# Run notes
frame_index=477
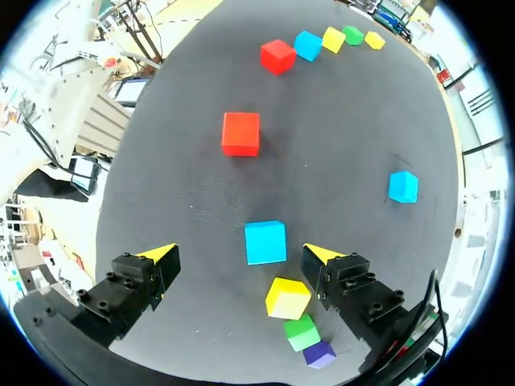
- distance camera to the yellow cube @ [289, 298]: 11.5 centimetres
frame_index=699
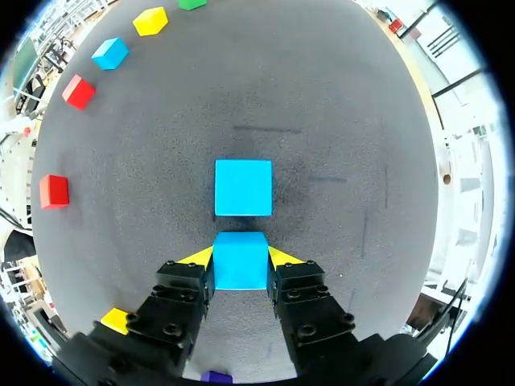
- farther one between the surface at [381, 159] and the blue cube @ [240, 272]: The surface at [381, 159]
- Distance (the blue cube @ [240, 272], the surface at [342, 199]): 9.7 centimetres
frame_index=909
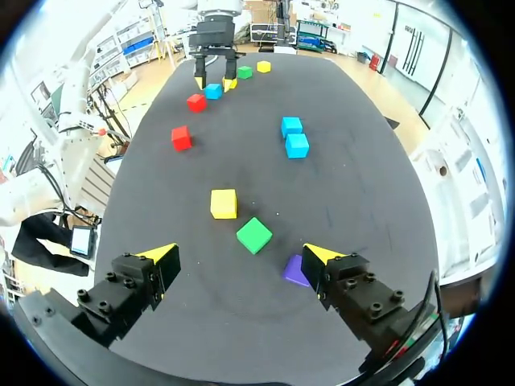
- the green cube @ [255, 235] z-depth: 18.7 centimetres
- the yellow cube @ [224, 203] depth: 20.7 centimetres
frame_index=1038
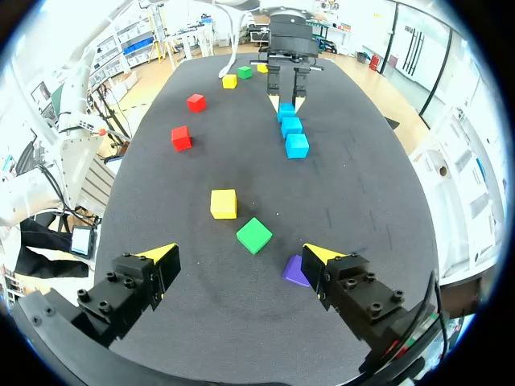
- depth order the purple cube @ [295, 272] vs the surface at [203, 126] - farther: The surface at [203, 126]
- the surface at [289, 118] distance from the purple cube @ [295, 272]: 25.0 centimetres
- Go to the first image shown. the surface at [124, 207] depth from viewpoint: 15.5 centimetres
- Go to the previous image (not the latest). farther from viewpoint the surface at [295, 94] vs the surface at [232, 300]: The surface at [295, 94]
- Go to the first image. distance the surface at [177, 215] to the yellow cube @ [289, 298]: 12.6 centimetres
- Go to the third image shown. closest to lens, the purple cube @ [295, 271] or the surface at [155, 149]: The purple cube @ [295, 271]
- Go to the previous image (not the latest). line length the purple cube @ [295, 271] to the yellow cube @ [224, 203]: 11.6 centimetres
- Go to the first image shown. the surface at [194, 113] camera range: 16.3 centimetres
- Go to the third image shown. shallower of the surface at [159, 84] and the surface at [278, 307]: The surface at [278, 307]
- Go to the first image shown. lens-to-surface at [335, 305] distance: 5.3 centimetres
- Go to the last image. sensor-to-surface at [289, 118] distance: 28.4 centimetres
